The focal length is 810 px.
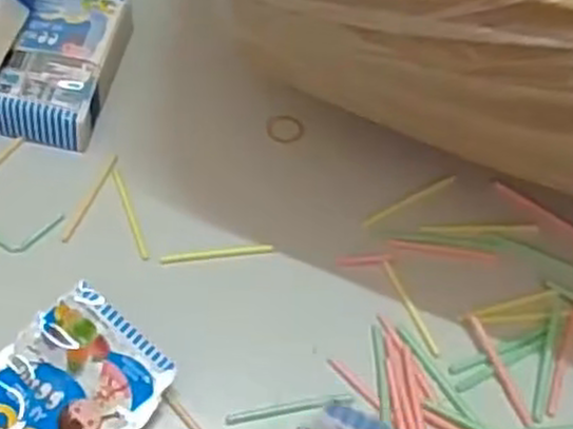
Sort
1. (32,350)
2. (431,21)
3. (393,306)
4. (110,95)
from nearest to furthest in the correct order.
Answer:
(431,21)
(32,350)
(393,306)
(110,95)

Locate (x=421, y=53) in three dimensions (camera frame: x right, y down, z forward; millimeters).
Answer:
(53, -65, 349)

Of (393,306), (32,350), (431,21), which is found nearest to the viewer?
(431,21)

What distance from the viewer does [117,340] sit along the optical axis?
39.4 cm

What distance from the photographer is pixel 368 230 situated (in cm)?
46.6

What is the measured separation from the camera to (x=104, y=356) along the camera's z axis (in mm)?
391

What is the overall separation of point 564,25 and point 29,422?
277 millimetres

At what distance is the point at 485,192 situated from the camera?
0.486 metres

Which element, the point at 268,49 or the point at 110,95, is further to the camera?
the point at 110,95

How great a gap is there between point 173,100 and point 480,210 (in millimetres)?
190

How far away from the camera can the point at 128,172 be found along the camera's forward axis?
0.468m

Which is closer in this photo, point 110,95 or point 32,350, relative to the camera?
point 32,350

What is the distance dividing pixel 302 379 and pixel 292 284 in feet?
0.177

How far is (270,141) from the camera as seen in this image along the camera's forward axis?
0.489 meters

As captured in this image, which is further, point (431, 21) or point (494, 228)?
point (494, 228)

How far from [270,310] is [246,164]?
0.091m

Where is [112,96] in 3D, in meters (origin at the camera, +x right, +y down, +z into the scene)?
(-0.109, -0.075, 0.504)

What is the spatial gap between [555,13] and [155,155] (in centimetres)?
24.0

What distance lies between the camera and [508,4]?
12.12 inches

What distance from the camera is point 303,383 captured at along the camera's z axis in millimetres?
420

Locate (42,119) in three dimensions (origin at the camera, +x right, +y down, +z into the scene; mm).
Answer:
(-142, -56, 461)

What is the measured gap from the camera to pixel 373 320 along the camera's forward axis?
17.26 inches

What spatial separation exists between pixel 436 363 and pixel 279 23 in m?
0.188
